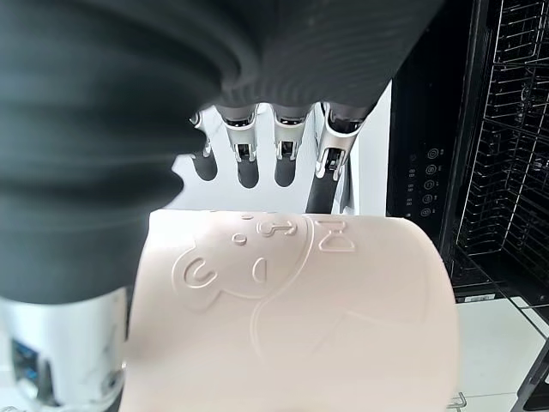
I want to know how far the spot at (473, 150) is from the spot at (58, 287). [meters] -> roughly 0.541 m
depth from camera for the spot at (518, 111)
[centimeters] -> It's about 39.9 cm away.
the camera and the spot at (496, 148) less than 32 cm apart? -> No
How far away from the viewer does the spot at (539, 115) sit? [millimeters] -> The spot at (539, 115) sits about 396 mm away.
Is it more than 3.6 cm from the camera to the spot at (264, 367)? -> Yes
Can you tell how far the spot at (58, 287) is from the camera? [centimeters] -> Somewhere near 5.5 cm.
